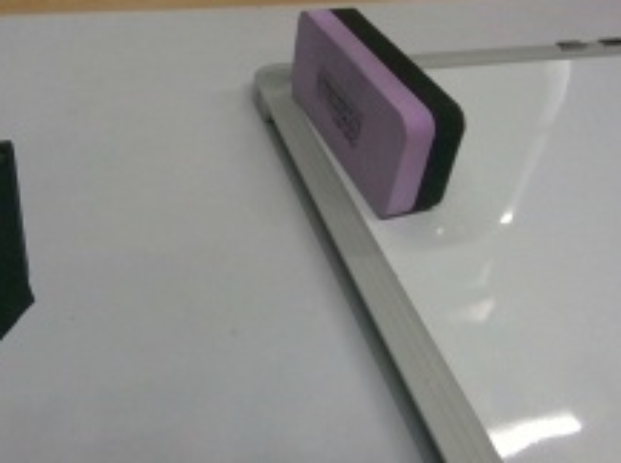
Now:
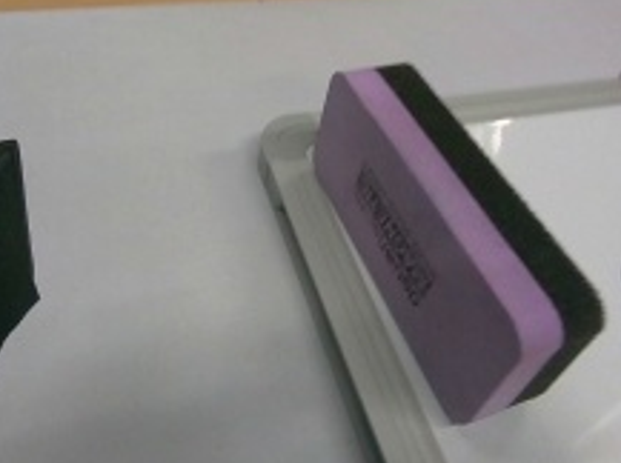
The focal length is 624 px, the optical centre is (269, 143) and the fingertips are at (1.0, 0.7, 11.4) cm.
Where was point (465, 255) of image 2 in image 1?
[376, 91]
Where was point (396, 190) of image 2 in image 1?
[338, 72]
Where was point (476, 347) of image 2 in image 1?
[386, 149]
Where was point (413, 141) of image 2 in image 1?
[349, 41]
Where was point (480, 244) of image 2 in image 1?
[386, 83]
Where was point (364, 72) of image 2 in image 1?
[322, 11]
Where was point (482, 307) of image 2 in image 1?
[386, 118]
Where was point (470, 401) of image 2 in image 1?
[385, 190]
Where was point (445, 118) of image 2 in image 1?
[373, 32]
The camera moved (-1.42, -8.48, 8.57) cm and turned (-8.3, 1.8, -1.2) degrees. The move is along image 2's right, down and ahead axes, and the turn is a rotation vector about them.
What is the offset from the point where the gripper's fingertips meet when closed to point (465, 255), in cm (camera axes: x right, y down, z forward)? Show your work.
Match in image 1: (376, 91)
Lens distortion: small
With the camera's turn undone = (376, 91) rotated by (8.3, -1.8, 1.2) degrees = (360, 1)
Shift in y = 1 - 255 = -254 px
Pixels from centre = 1 - 143 = -142 px
Depth = (focal length * move down - pixels from centre * move ahead) / shift = (624 * (-8.48) - (-142) * 8.57) / (-254) = (-5291.52 - (-1216.94)) / (-254) = -4074.58 / (-254) = 16.0 cm
Right of the camera = (x - centre x) * depth / focal length = (465 - 269) * 16.0 / 624 = 5.0 cm
Down from the camera = (y - centre y) * depth / focal length = (255 - 143) * 16.0 / 624 = 2.9 cm
Offset = (right, down, depth) - fingertips = (5.0, 2.9, 16.0) - (1.0, 0.7, 11.4) = (4.0, 2.2, 4.6) cm
Between the fingers? no
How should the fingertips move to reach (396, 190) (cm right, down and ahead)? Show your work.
Match in image 1: (338, 72)
Lens distortion: small
With the camera's turn undone = (338, 72) rotated by (8.3, -1.8, 1.2) degrees = (322, -20)
Shift in y = -20 - 190 = -210 px
Pixels from centre = -20 - 143 = -163 px
Depth = (focal length * move down - pixels from centre * move ahead) / shift = (624 * (-8.48) - (-163) * 8.57) / (-210) = (-5291.52 - (-1396.91)) / (-210) = -3894.61 / (-210) = 18.5 cm
Right of the camera = (x - centre x) * depth / focal length = (396 - 269) * 18.5 / 624 = 3.8 cm
Down from the camera = (y - centre y) * depth / focal length = (190 - 143) * 18.5 / 624 = 1.4 cm
Offset = (right, down, depth) - fingertips = (3.8, 1.4, 18.5) - (1.0, 0.7, 11.4) = (2.8, 0.7, 7.1) cm
Between the fingers? no
